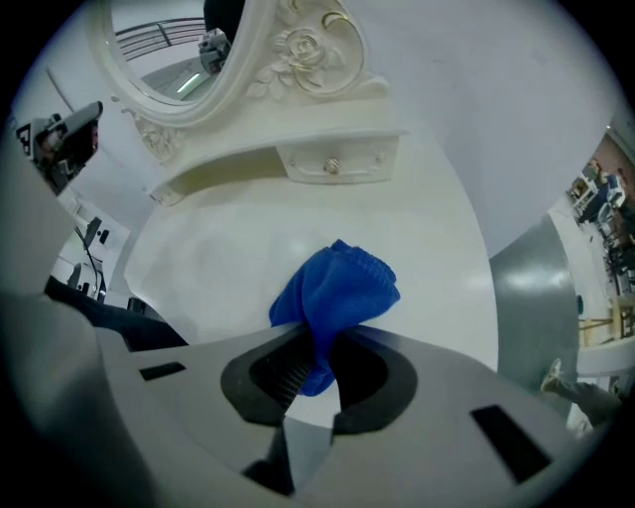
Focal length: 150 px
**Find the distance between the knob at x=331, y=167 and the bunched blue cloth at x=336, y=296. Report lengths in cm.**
17.1cm

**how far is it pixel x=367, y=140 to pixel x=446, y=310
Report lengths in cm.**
22.2cm

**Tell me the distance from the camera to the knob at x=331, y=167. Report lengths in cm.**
18.9cm

